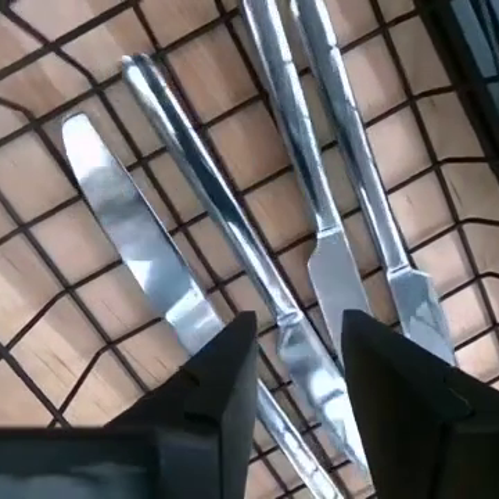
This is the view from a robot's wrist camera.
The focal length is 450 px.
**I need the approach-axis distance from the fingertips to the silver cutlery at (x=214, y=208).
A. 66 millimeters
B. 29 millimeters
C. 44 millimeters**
A. 66 millimeters

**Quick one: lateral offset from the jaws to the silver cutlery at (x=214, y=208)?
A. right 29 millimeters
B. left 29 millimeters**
B. left 29 millimeters

